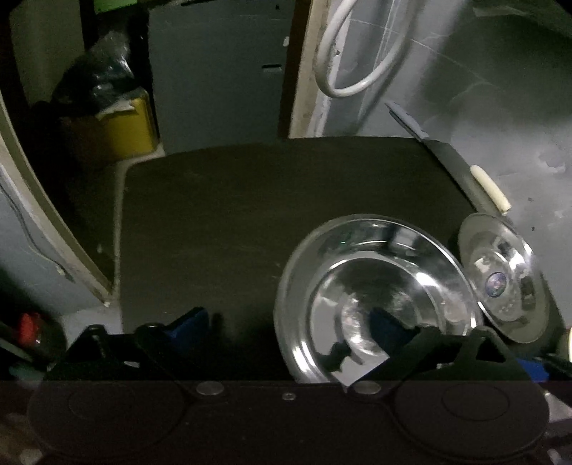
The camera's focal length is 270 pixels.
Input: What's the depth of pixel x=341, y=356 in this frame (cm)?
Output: Roughly 16.6 cm from the viewpoint.
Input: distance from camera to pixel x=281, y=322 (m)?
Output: Around 0.152 m.
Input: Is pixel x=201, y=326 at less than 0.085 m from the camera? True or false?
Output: False
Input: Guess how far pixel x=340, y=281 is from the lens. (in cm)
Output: About 19.4 cm.
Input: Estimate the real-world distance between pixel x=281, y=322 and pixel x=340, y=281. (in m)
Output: Somewhere around 0.062 m.
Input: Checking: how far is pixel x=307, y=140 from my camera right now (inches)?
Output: 11.9 in from the camera.
